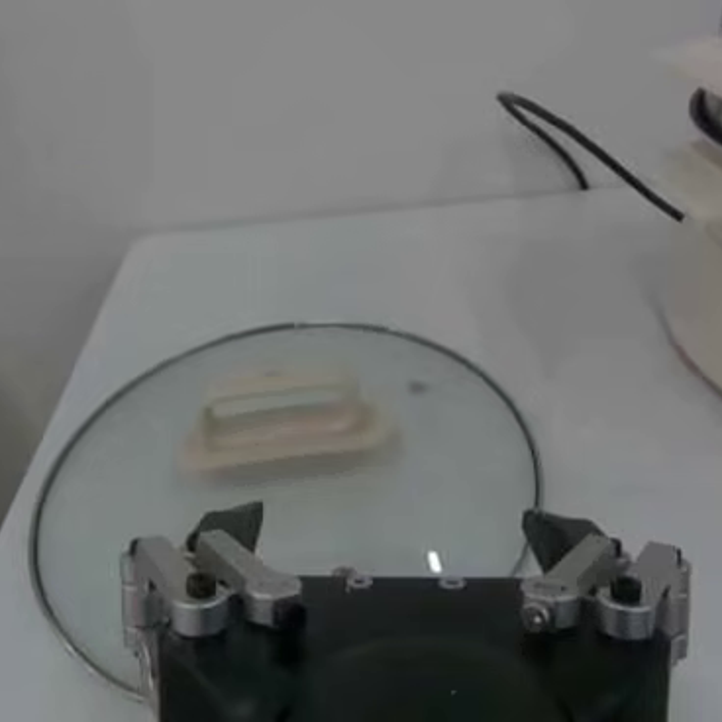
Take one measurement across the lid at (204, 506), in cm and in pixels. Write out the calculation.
Real size ≈ 28.0 cm
Opposite edges: (32, 561), (515, 409)
Size in the image = √((515 - 32)² + (561 - 409)²) = 506 px
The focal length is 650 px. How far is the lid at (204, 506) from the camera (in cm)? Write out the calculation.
Distance = focal length · real size / size in the image = 650 · 28.0 / 506 = 36.0 cm
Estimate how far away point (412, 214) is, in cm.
62.9
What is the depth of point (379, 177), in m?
0.620
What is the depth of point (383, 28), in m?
0.541
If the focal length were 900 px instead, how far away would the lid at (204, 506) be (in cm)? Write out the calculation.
Distance = focal length · real size / size in the image = 900 · 28.0 / 506 = 49.8 cm
